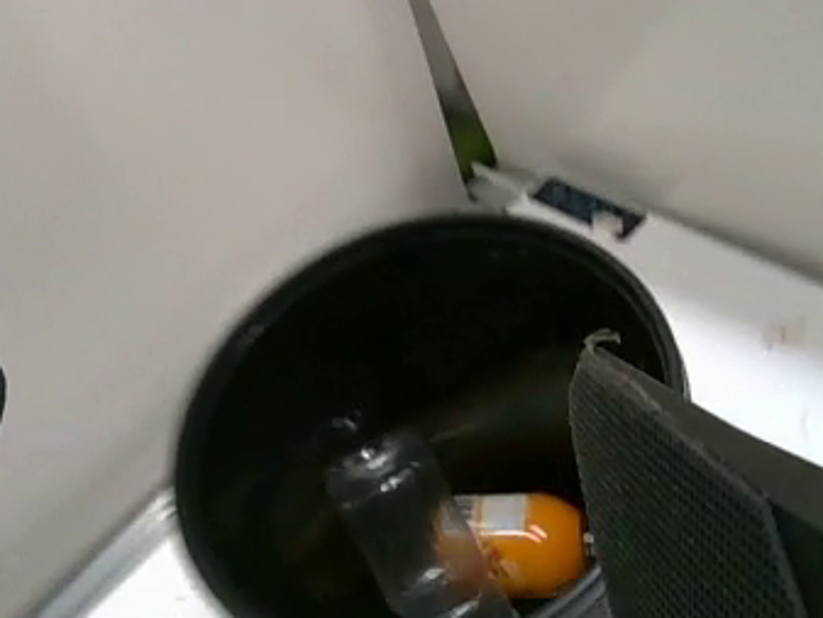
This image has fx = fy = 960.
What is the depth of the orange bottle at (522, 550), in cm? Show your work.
Physical size ≈ 5.7 cm
Edge pixels: (522, 494), (522, 597)
Apparent size = 597 − 494 = 103 px
Depth = focal length × physical size ÷ apparent size = 960 × 5.7 ÷ 103 = 53.1 cm
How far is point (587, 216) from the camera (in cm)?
83.1
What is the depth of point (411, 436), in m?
0.561
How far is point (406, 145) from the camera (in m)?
0.893
